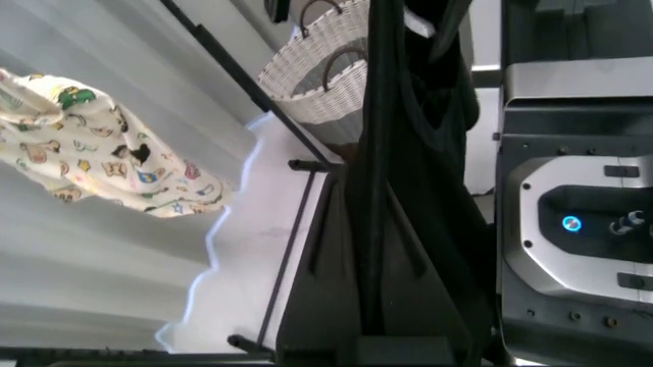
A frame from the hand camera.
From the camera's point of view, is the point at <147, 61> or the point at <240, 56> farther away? point at <240, 56>
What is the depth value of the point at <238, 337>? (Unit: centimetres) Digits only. 117.3
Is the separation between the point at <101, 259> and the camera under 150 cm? yes
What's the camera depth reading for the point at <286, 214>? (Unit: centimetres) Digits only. 134.6
